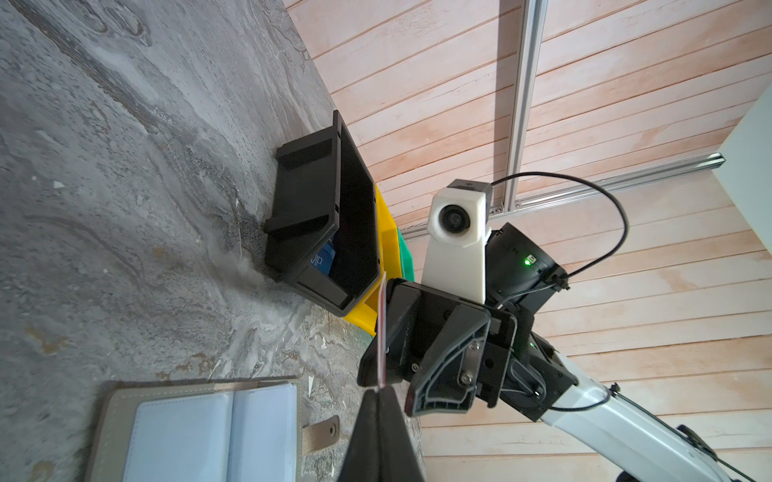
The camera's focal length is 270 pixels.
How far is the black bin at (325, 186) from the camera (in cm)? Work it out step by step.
Real span ≈ 17.5 cm
Edge pixels: (313, 133), (325, 308)
Span in the image = √((325 − 313)² + (308 − 133)²) = 175 px
Depth = focal length × real span / span in the image = 270 × 17.5 / 175 = 27.0 cm
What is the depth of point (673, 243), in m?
0.734
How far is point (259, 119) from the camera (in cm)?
29.1
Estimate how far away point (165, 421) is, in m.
0.145
